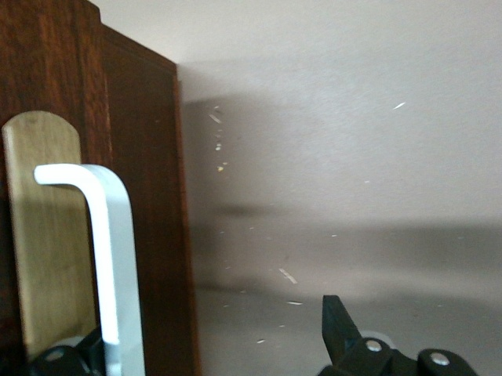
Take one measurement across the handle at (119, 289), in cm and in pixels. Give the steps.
True size: about 8.0 cm
Opposite edges: (73, 165), (144, 357)
Size in pixels = sqrt((144 - 73)^2 + (357 - 165)^2) = 205 px
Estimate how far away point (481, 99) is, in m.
0.19
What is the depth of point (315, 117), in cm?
22.3
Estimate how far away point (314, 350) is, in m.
0.24
